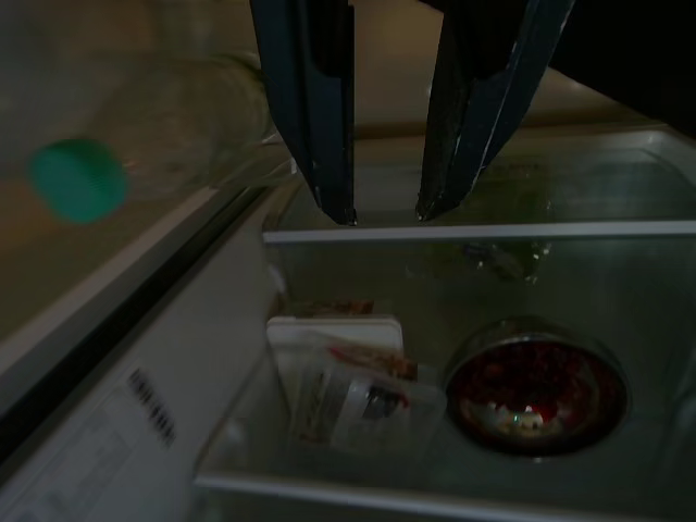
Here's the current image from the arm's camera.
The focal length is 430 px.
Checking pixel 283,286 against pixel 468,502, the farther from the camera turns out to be pixel 283,286.
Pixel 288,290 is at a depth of 50.5 centimeters.
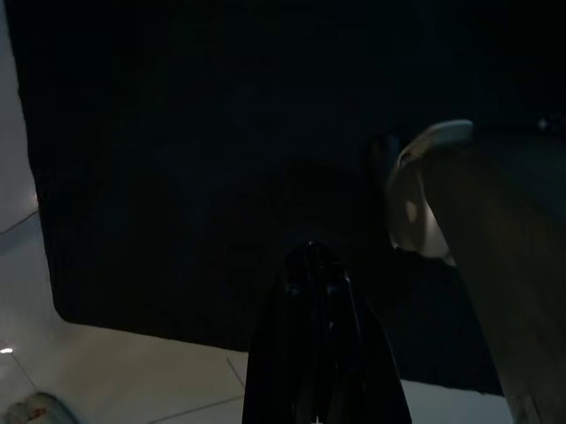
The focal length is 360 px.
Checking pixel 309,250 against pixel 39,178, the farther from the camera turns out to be pixel 39,178.
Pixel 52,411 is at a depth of 79.6 centimeters.
